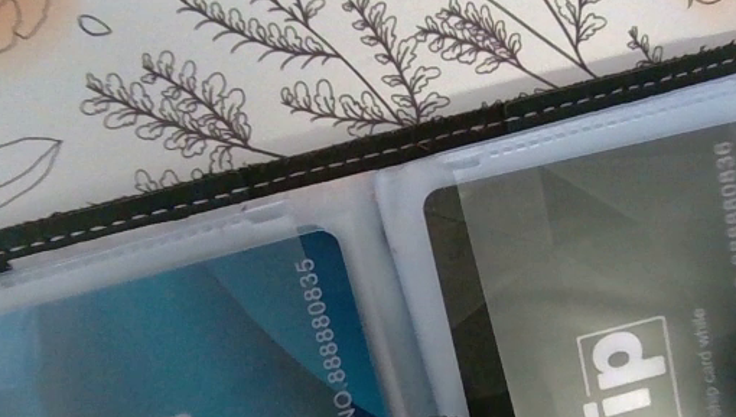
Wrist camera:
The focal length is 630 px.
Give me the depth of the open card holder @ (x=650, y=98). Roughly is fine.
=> 10 centimetres
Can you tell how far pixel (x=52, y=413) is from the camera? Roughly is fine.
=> 10 centimetres
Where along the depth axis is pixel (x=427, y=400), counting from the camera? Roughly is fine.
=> 10 centimetres
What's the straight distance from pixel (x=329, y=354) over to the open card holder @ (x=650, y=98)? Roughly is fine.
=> 7 centimetres
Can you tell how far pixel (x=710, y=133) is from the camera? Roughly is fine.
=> 10 centimetres
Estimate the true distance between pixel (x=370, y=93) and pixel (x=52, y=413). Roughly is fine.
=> 7 centimetres
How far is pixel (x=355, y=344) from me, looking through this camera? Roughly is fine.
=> 10 centimetres
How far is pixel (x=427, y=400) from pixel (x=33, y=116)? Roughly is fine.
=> 8 centimetres
